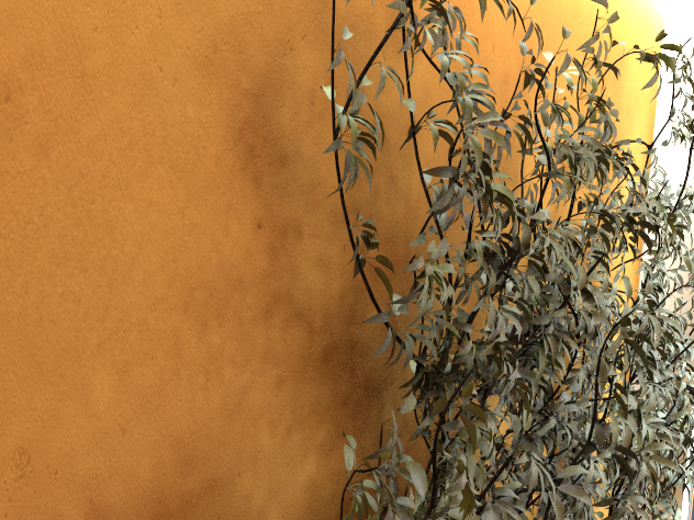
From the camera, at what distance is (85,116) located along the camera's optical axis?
4.78ft

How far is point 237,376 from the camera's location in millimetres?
1823

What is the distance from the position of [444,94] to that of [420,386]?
2.58ft

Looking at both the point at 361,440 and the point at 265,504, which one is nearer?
the point at 265,504

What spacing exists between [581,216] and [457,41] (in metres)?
1.37

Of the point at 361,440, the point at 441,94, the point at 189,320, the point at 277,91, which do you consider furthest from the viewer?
the point at 441,94

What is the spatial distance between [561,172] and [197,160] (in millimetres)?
893

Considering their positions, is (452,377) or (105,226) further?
(452,377)

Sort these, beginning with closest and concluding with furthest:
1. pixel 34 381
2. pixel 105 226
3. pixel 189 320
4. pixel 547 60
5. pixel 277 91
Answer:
pixel 34 381, pixel 105 226, pixel 189 320, pixel 277 91, pixel 547 60

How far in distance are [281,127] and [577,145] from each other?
29.9 inches

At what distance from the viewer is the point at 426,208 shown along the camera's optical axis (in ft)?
8.02

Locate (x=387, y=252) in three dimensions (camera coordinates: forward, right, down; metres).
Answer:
(2.29, 0.09, -0.02)

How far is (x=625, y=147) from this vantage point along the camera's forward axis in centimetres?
383

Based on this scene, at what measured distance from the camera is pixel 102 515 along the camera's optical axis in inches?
60.5

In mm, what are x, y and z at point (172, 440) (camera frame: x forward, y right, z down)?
(1674, -304, 315)

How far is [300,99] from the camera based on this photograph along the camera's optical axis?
6.38 ft

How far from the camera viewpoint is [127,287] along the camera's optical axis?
61.3 inches

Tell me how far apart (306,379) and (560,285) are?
29.3 inches

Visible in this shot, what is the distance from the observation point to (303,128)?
1960 mm

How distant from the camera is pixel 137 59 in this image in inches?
60.9

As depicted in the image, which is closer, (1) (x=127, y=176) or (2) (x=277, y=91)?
(1) (x=127, y=176)

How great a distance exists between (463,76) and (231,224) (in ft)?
2.07

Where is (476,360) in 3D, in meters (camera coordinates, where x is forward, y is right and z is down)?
(2.15, 0.28, 0.22)
